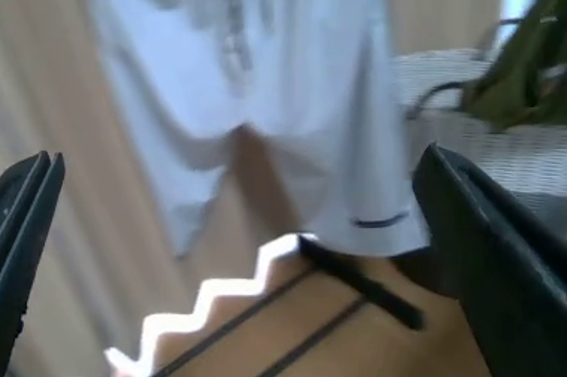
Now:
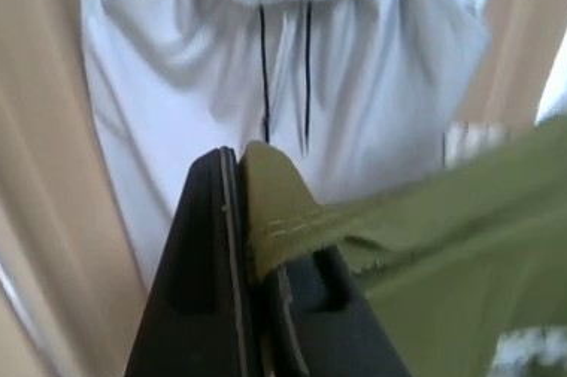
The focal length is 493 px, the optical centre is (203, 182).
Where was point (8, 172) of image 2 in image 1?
[30, 99]
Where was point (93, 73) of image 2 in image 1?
[94, 3]
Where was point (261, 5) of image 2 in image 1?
out of view
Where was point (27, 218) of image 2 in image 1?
[49, 143]
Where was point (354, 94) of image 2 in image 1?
out of view
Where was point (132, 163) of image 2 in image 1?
[133, 81]
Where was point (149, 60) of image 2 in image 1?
out of view
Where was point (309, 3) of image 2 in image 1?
out of view
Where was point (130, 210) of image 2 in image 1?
[136, 130]
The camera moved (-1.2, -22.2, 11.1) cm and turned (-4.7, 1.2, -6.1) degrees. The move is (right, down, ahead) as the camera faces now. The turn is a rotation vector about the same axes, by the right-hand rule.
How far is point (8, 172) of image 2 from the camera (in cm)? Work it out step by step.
Same point in image 1: (30, 99)
Lens distortion: small
Corrected for the turn = (30, 99) rotated by (4.7, -1.2, 6.1) degrees = (27, 37)
Shift in y = 37 - 172 = -135 px
Pixels from centre = 37 - 182 = -145 px
Depth = (focal length * move down - pixels from centre * move ahead) / shift = (493 * (-22.2) - (-145) * 11.1) / (-135) = (-10944.6 - (-1609.5)) / (-135) = -9335.1 / (-135) = 69.1 cm
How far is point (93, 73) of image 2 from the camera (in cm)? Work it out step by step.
Same point in image 1: (94, 3)
Lens distortion: small
Corrected for the turn = (94, 3) rotated by (4.7, -1.2, 6.1) degrees = (102, -57)
Shift in y = -57 - 73 = -130 px
Pixels from centre = -57 - 182 = -239 px
Depth = (focal length * move down - pixels from centre * move ahead) / shift = (493 * (-22.2) - (-239) * 11.1) / (-130) = (-10944.6 - (-2652.9)) / (-130) = -8291.7 / (-130) = 63.8 cm
